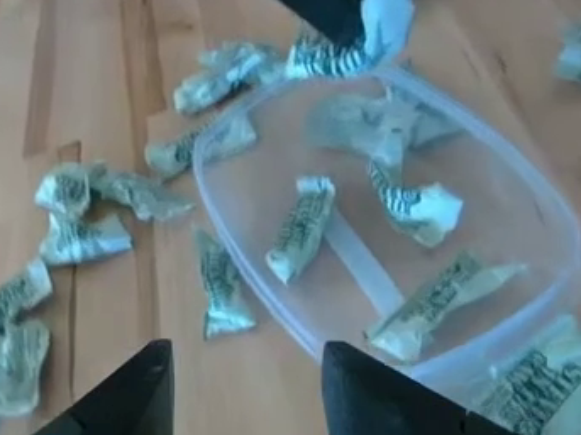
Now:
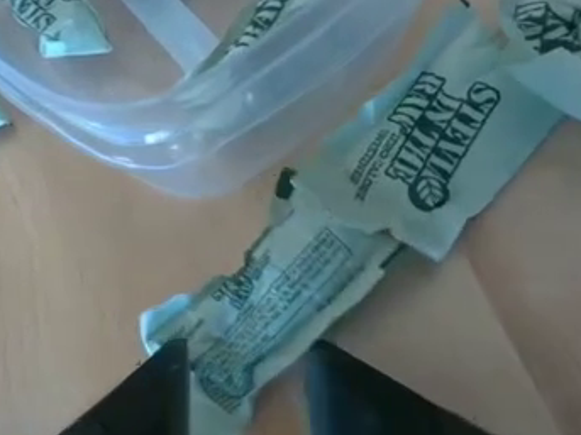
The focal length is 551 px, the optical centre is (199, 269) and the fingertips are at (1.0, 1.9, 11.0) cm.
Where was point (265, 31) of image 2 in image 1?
[438, 310]
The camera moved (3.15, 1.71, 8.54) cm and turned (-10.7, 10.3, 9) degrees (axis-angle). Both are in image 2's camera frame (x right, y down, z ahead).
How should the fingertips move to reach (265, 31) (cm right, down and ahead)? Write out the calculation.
In image 1: (438, 310)
Lens distortion: small
With the camera's turn undone = (438, 310) rotated by (10.7, -10.3, -9) degrees = (325, 179)
Disparity in y = 179 - 31 = 148 px
Pixels from centre = 179 - 269 = -90 px
Depth = (focal length * move down - pixels from centre * move ahead) / disparity = (551 * 1.71 - (-90) * 8.54) / 148 = (942.21 - (-768.6)) / 148 = 1710.81 / 148 = 11.6 cm
Right of the camera = (x - centre x) * depth / focal length = (265 - 199) * 11.6 / 551 = 1.4 cm
Down from the camera = (y - centre y) * depth / focal length = (31 - 269) * 11.6 / 551 = -5.0 cm
Offset = (right, down, depth) - fingertips = (1.4, -5.0, 11.6) - (1.0, 1.9, 11.0) = (0.4, -6.9, 0.6) cm
Between the fingers? no
